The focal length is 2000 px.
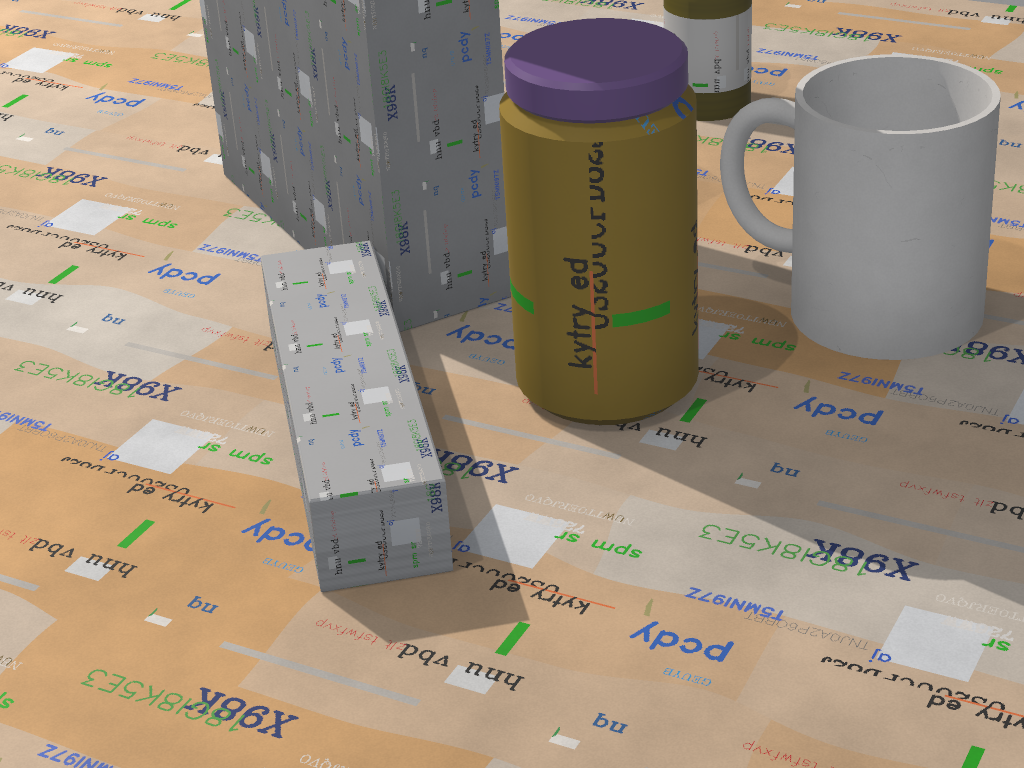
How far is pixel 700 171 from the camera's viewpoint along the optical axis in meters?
0.949

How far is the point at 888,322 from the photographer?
2.569 ft

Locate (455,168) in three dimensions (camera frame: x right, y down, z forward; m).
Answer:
(-0.023, -0.087, 0.810)

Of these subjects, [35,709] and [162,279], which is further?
[162,279]

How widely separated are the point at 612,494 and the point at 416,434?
79 mm

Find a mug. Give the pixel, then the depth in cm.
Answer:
(881, 201), 75.7 cm

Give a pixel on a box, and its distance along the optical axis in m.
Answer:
(355, 420), 0.702 m

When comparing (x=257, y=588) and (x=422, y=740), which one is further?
(x=257, y=588)

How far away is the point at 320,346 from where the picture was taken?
74.8 cm

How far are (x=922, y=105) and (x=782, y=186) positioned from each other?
5.01 inches

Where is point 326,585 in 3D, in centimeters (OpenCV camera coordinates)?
(-6.3, 6.8, 67.9)

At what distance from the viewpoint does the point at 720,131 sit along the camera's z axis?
98.7 cm

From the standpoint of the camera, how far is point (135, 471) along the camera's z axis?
75.3 centimetres

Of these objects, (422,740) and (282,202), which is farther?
(282,202)

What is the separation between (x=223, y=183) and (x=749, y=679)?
1.452ft

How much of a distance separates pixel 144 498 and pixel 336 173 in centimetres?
17.5

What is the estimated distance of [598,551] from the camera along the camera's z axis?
693mm

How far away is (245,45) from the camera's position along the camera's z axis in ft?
2.920

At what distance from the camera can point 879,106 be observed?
2.678ft
